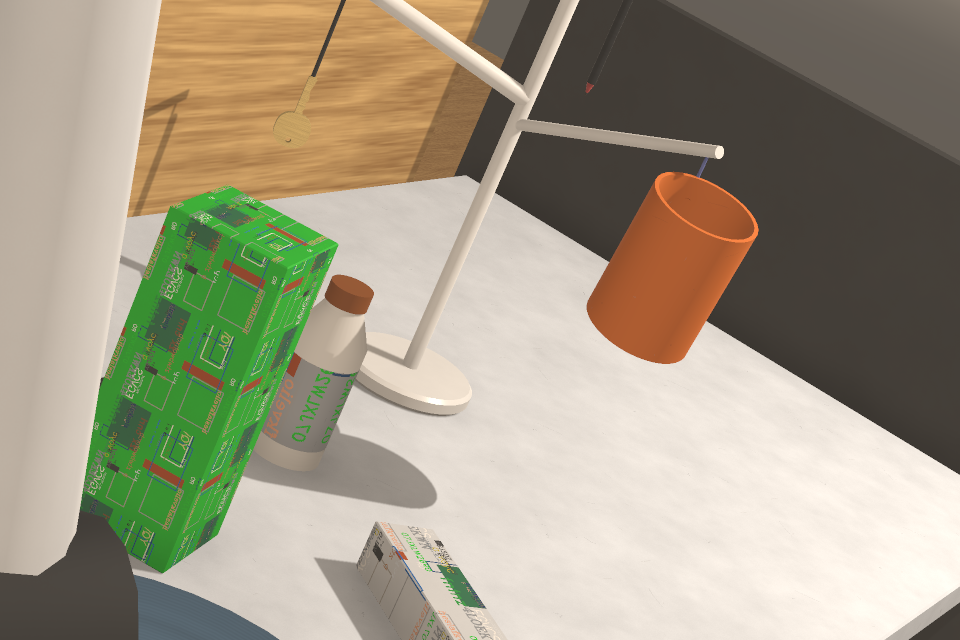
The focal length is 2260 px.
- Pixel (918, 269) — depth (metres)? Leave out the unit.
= 2.04
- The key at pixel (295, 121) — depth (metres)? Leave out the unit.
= 1.62
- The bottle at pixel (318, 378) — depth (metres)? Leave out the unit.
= 1.48
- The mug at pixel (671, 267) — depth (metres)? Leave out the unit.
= 1.46
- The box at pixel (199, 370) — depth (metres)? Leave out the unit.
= 1.28
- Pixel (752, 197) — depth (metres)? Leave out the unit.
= 2.11
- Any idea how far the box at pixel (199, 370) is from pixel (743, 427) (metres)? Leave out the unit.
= 0.76
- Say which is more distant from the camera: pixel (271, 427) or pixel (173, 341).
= pixel (271, 427)
